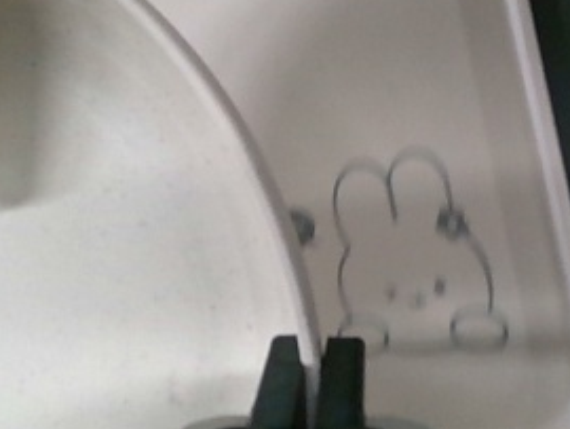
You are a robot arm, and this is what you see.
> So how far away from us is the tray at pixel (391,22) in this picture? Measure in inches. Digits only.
9.7
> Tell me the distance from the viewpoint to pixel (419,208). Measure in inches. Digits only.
10.0
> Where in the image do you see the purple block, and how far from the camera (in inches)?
purple block not found
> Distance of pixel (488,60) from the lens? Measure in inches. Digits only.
9.2
